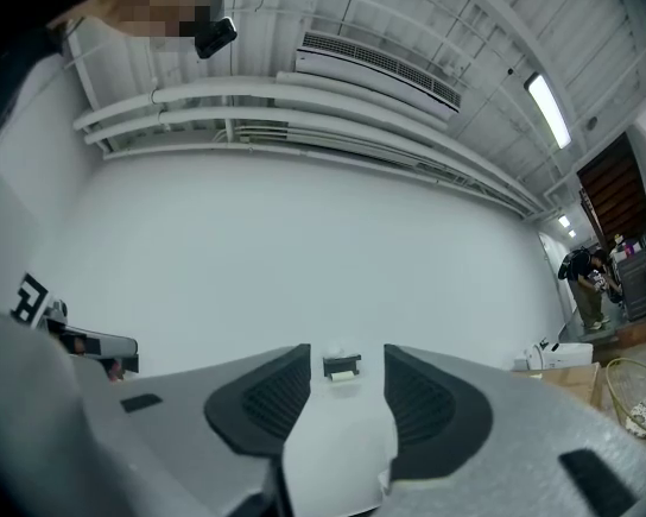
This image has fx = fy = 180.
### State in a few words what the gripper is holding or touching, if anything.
Nothing, it seems

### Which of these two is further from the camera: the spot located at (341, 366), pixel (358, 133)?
pixel (358, 133)

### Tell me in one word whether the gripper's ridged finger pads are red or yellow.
Black

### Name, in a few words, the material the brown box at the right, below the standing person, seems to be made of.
Cardboard

